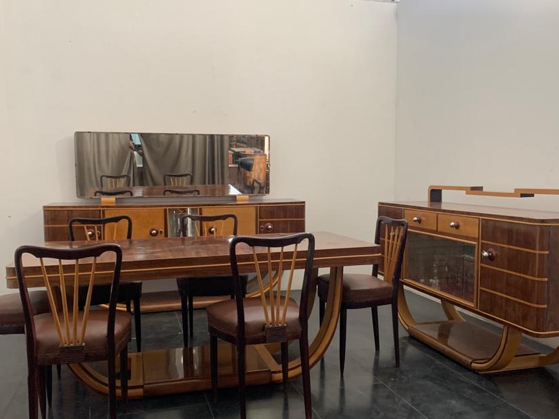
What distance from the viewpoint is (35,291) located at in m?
3.09

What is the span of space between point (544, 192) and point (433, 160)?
76.0 inches

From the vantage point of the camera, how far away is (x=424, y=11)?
4.96m

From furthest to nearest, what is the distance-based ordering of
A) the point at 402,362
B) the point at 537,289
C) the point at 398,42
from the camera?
1. the point at 398,42
2. the point at 402,362
3. the point at 537,289

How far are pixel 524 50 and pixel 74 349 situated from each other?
3.48 metres

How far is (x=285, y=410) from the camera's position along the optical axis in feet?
8.66

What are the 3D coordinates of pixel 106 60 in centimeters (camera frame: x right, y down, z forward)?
(-155, -134, 474)

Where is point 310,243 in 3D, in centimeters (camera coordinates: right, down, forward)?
(14, 16, 246)

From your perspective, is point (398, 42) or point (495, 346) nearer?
point (495, 346)

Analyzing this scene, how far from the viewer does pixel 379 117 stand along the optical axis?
5487mm

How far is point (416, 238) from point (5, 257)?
3492mm

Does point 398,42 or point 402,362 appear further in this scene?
point 398,42

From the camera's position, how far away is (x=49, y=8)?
4596mm

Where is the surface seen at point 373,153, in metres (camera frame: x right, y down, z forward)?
(0.98, -0.58, 5.49)

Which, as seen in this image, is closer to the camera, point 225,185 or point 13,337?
point 13,337

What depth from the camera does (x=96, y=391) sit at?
2.62m

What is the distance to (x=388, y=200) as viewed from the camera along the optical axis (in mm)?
5547

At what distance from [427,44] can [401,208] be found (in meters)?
1.92

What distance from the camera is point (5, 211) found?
458cm

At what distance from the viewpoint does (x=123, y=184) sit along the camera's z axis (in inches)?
188

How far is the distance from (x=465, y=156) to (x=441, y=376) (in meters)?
2.03

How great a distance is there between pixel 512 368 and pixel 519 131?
1701 millimetres

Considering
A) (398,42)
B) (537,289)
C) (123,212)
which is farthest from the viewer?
(398,42)
